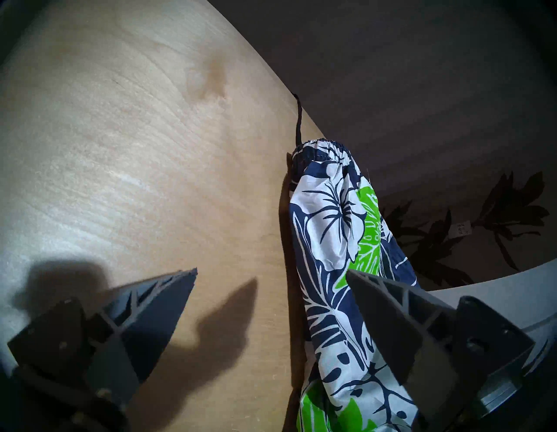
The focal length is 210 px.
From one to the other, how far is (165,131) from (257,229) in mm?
116

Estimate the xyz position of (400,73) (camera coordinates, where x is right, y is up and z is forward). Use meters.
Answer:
(0.482, 0.547, 0.719)

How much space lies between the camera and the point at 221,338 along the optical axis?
14.7cm

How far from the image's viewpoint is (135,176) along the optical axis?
13.1cm

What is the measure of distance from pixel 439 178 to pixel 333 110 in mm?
730

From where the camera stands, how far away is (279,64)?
789 mm

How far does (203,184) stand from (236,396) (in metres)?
0.167

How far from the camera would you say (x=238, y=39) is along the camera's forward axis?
0.274 metres

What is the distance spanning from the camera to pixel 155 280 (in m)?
0.087

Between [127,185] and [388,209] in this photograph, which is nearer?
[127,185]

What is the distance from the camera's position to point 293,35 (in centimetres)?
68.8

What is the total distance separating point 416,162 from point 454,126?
0.261 metres

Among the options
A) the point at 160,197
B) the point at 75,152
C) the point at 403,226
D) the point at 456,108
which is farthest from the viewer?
the point at 403,226

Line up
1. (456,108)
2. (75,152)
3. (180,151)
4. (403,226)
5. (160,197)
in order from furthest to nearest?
(403,226) → (456,108) → (180,151) → (160,197) → (75,152)

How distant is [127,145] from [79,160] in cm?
3.3

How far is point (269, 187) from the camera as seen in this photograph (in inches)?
9.36

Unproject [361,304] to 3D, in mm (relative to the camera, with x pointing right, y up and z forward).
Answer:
(40, -42, 94)

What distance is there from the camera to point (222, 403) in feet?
0.429

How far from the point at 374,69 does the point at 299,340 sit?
3.070ft

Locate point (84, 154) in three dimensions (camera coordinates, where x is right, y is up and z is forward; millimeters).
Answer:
(-114, 36, 108)

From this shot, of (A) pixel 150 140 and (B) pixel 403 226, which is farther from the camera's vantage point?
(B) pixel 403 226

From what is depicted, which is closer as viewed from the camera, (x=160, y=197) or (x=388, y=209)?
(x=160, y=197)

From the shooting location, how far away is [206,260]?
15.6 cm
